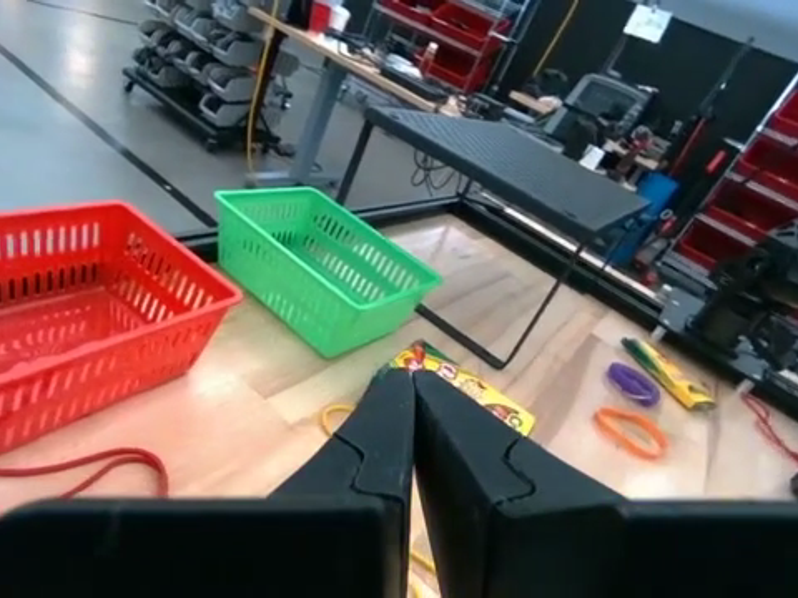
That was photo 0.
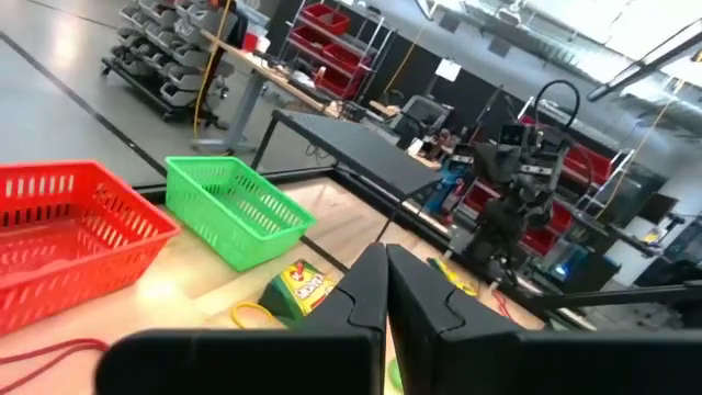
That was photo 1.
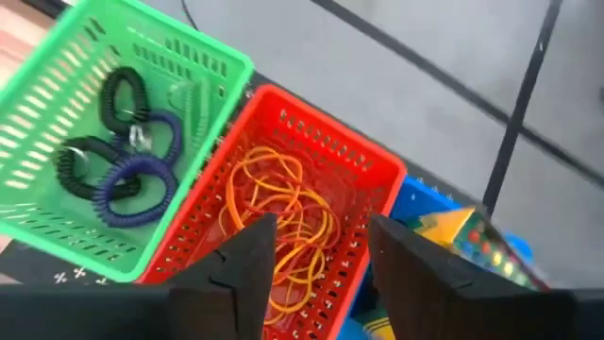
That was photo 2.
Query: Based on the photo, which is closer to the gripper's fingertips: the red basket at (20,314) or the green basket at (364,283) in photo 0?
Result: red basket
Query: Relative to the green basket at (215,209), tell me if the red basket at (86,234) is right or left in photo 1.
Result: left
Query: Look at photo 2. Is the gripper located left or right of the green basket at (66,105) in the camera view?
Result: right
